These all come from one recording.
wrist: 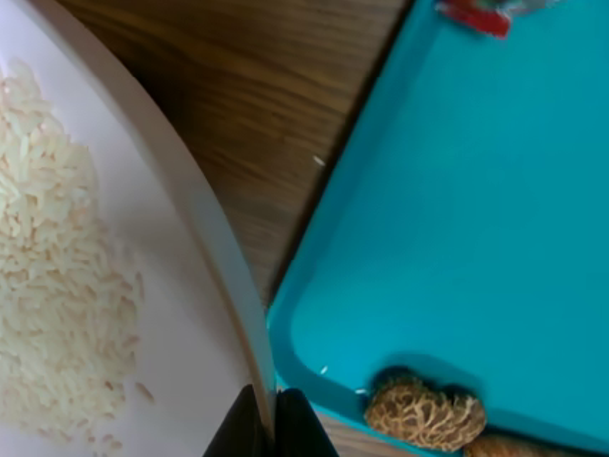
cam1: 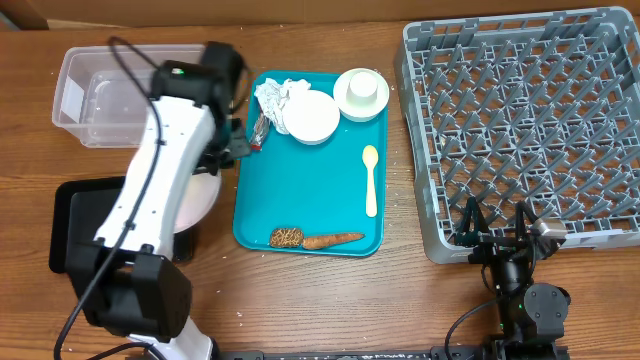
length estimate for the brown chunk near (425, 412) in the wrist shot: 0.06 m.
